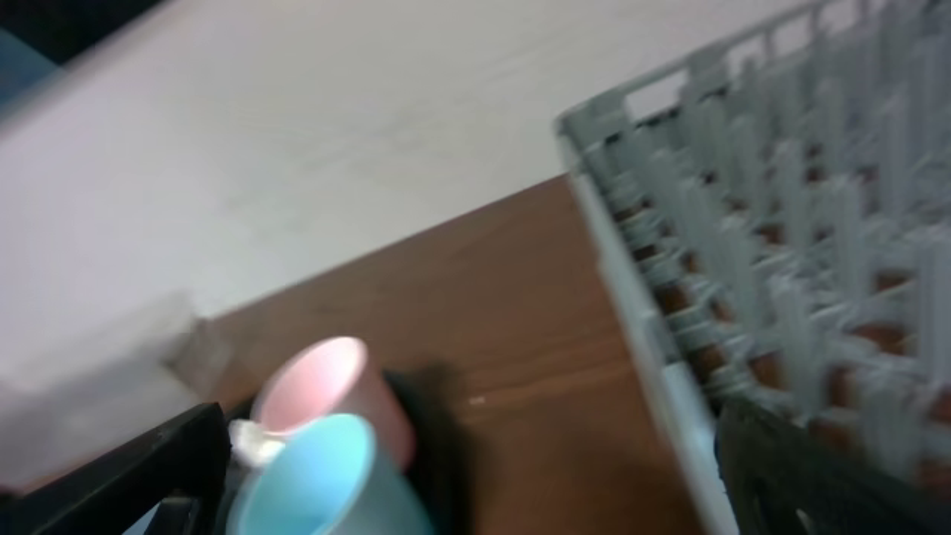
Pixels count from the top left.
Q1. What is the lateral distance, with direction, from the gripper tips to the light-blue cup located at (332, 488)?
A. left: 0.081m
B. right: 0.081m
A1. A

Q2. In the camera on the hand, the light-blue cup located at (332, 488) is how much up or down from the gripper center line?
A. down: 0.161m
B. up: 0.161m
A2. A

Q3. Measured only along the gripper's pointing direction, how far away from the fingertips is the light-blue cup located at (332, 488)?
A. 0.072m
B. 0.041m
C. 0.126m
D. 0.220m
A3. C

